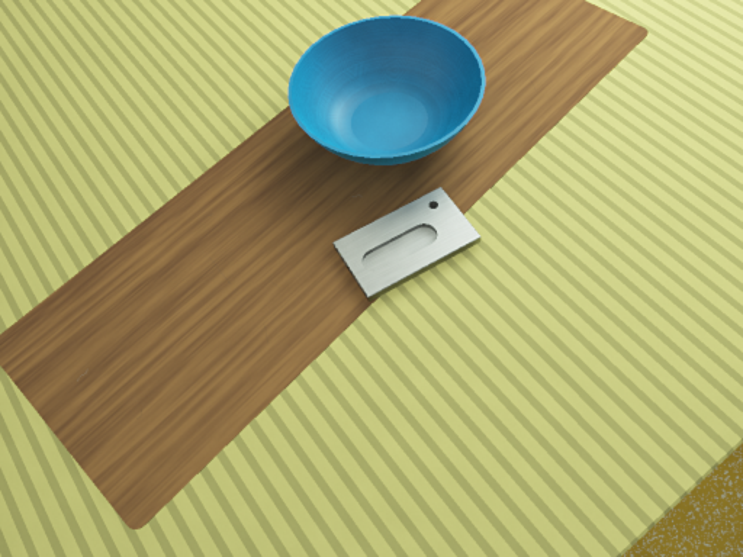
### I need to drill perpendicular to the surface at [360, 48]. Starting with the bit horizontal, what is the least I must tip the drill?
34°

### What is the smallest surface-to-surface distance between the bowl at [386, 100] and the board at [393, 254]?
0.028 m

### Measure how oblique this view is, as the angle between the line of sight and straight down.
30°

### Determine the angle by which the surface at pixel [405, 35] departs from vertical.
29°

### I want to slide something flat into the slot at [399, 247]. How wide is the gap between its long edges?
0.021 m

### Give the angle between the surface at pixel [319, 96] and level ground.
49°

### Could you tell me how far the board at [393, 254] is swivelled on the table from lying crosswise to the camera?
29°

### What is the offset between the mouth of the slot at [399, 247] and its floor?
0.005 m

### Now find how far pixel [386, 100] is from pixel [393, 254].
0.165 m

